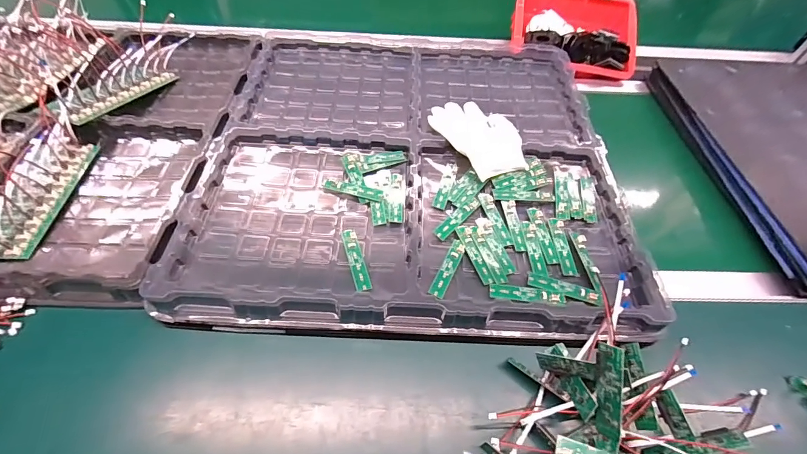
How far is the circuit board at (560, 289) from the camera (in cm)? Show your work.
Opposite edges: (527, 277), (602, 299)
True size ≈ 9.0 cm
Size in pixels = √((602 − 527)² + (299 − 277)²) = 78 px
Focal length ≈ 360 px
Distance = focal length × true size ÷ size in pixels = 360 × 9.0 ÷ 78 = 41.5 cm
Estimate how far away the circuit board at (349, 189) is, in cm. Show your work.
Opposite edges: (323, 183), (384, 196)
True size ≈ 8.3 cm
Size in pixels = √((384 − 323)² + (196 − 183)²) = 62 px
Distance = focal length × true size ÷ size in pixels = 360 × 8.3 ÷ 62 = 48.2 cm
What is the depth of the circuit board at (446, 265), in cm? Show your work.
Opposite edges: (461, 241), (434, 296)
True size ≈ 7.2 cm
Size in pixels = √((461 − 434)² + (296 − 241)²) = 61 px
Distance = focal length × true size ÷ size in pixels = 360 × 7.2 ÷ 61 = 42.5 cm
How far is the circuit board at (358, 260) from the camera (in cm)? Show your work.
Opposite edges: (347, 229), (365, 291)
True size ≈ 7.6 cm
Size in pixels = √((365 − 347)² + (291 − 229)²) = 65 px
Distance = focal length × true size ÷ size in pixels = 360 × 7.6 ÷ 65 = 42.1 cm
